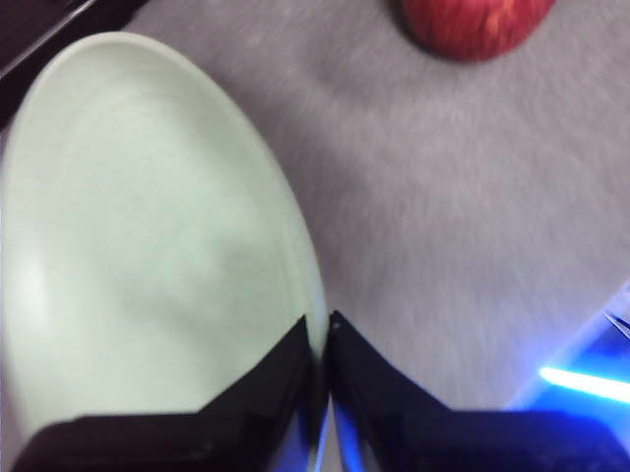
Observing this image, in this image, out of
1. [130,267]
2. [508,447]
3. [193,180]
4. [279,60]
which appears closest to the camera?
[508,447]

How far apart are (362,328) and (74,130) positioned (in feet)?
0.507

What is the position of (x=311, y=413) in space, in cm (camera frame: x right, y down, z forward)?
(-0.3, 4.3, 10.8)

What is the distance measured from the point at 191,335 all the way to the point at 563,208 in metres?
0.181

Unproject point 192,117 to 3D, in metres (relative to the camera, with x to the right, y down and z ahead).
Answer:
(-0.046, -0.043, 0.160)

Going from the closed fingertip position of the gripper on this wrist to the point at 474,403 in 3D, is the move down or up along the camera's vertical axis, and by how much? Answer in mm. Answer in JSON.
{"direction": "down", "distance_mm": 50}

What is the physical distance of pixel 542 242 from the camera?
0.705ft

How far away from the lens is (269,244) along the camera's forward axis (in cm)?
15.5

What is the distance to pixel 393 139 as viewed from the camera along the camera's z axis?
22.6 centimetres

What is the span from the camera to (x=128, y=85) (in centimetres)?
16.8

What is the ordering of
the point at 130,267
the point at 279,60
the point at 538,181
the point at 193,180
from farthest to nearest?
1. the point at 279,60
2. the point at 538,181
3. the point at 130,267
4. the point at 193,180

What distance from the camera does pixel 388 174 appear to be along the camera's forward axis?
224 millimetres

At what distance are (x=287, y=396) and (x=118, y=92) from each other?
14.1 centimetres

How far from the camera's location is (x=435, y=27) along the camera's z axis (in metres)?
0.196

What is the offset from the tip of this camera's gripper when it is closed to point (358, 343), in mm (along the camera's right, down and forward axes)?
(9, -1, -25)

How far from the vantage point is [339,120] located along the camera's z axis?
231mm

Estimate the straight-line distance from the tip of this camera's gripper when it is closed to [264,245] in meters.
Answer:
0.039

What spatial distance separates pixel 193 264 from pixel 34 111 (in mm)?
93

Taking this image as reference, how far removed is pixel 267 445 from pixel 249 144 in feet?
0.338

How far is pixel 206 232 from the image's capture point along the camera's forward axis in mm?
172

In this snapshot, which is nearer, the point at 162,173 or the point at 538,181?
the point at 162,173

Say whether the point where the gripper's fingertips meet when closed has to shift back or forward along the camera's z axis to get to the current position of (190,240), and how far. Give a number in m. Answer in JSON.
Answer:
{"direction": "forward", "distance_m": 0.045}

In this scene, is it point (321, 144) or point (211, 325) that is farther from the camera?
point (321, 144)

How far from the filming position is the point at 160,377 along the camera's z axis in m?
0.192

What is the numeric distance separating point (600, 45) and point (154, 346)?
260 millimetres

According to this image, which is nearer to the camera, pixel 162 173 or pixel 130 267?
pixel 162 173

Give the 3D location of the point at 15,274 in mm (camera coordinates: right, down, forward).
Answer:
(-144, 18, 210)
